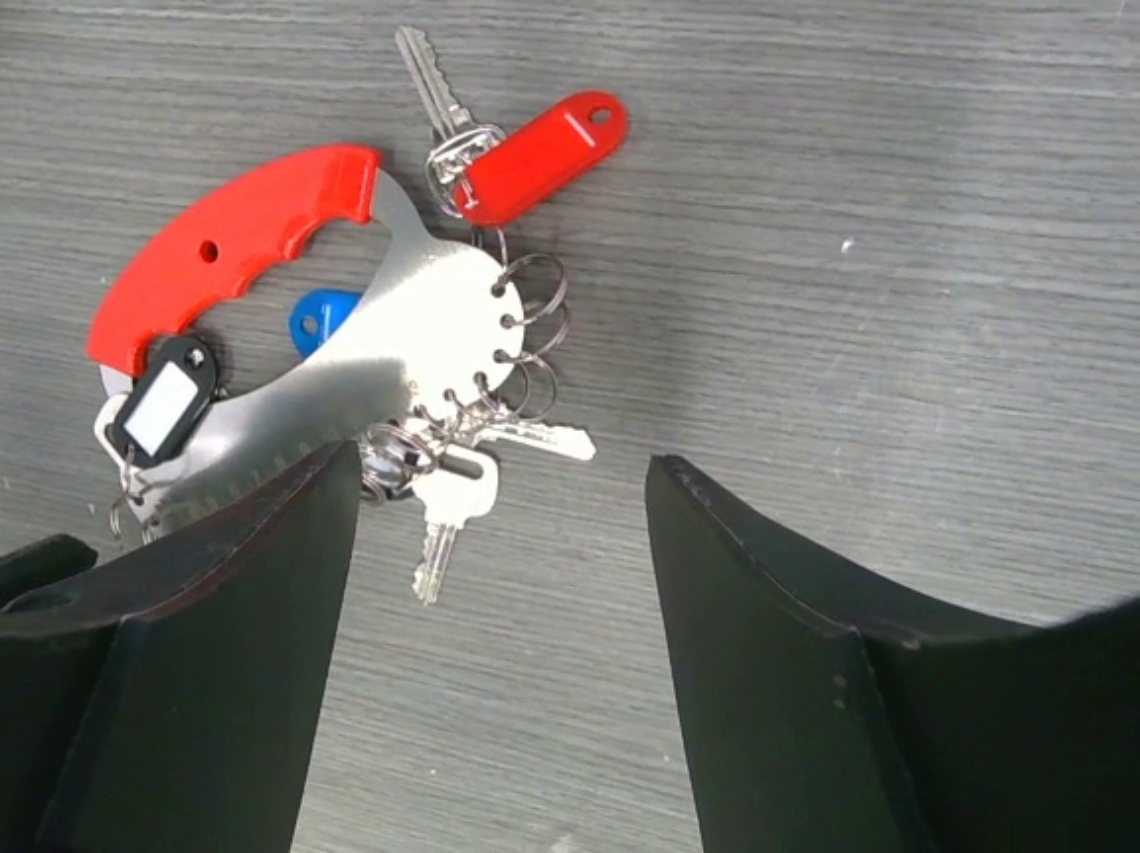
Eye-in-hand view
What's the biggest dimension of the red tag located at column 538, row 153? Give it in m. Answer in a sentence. In real life, the red tag located at column 538, row 153 is about 0.049 m long.
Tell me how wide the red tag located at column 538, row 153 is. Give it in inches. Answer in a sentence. The span of the red tag located at column 538, row 153 from edge to edge is 0.7 in.
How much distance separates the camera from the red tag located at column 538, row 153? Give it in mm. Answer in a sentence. The red tag located at column 538, row 153 sits 193 mm from the camera.
